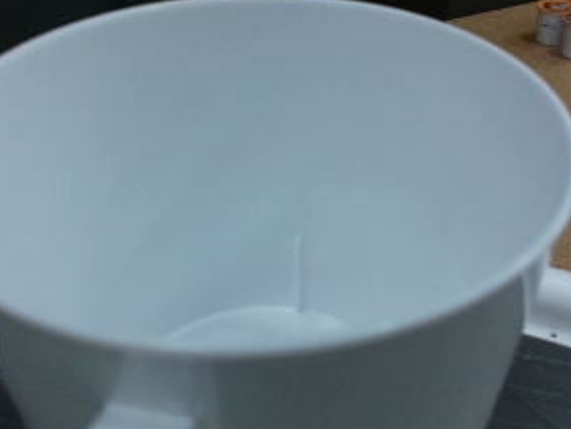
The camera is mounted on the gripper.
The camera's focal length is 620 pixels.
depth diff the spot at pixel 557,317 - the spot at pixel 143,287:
2.9 centimeters
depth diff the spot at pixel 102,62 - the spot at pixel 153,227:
-2.2 centimeters
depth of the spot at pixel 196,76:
10.5 centimeters
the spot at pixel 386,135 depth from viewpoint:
10.5 centimeters
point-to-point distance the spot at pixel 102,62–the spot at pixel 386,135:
4.7 centimeters
